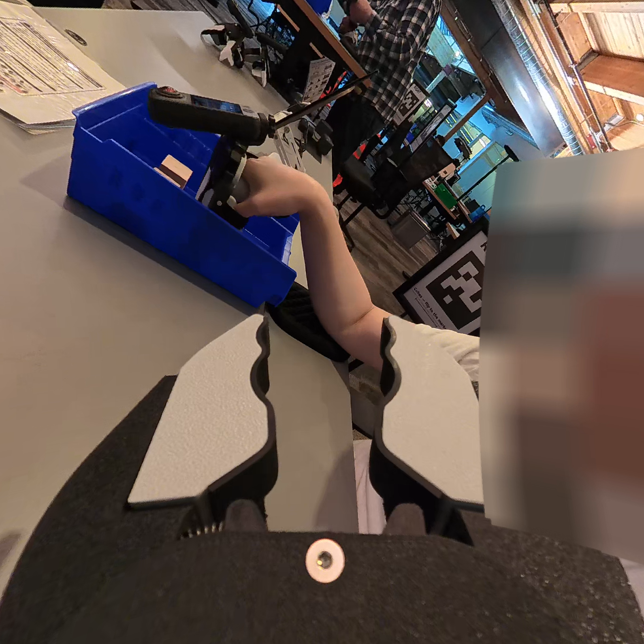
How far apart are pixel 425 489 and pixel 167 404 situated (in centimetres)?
6.5

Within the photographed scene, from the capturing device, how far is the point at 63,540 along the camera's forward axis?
54mm

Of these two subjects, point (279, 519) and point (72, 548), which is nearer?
point (72, 548)

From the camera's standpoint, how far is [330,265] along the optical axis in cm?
47.2

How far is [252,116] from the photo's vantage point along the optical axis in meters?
0.365

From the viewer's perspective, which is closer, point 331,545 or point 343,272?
point 331,545

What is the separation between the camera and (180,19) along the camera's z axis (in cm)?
118.8

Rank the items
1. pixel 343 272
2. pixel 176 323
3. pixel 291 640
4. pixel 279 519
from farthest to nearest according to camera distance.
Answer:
pixel 343 272
pixel 176 323
pixel 279 519
pixel 291 640

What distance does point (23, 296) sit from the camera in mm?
295

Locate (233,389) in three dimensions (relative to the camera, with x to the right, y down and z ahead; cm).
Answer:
(-2.4, 1.9, 8.7)

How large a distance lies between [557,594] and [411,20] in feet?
7.657

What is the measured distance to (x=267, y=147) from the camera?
104.8cm

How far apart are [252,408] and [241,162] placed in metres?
0.371

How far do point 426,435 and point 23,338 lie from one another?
0.343 m

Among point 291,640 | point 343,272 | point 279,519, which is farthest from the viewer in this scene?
point 343,272

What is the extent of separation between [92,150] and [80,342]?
0.669ft

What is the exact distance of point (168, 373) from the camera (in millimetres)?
344

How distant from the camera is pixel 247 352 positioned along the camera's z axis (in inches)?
4.04

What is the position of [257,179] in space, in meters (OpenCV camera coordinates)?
(-0.081, -0.177, 0.408)

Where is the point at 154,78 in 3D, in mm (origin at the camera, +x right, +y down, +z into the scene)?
(-390, -567, 782)

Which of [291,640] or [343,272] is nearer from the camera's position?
[291,640]

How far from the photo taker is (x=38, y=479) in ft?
0.749

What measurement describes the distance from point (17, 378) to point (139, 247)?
21.5cm
